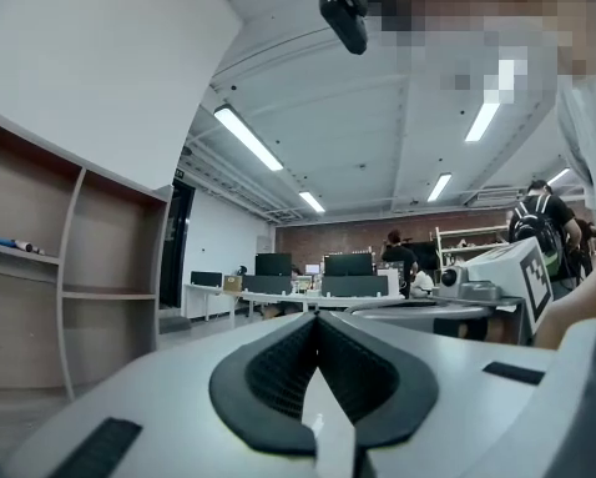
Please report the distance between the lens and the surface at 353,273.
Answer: 2.28 m
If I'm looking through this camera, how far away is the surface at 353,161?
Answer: 2.95 m
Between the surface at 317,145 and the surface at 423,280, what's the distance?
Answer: 3.45 m
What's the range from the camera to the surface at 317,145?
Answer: 2.61 m
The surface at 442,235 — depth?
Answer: 3.84 m
